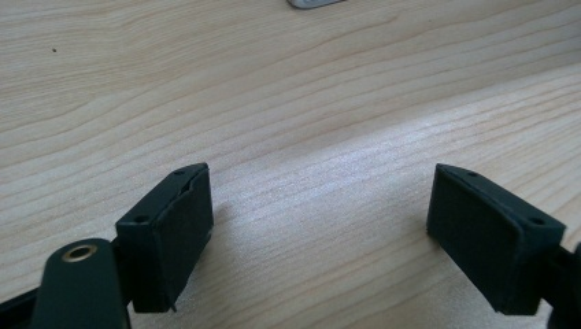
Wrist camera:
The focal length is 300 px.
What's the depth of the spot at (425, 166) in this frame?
12cm.
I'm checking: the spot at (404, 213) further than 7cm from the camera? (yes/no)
Yes.
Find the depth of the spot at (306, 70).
14cm.
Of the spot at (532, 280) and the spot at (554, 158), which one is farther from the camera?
The spot at (554, 158).
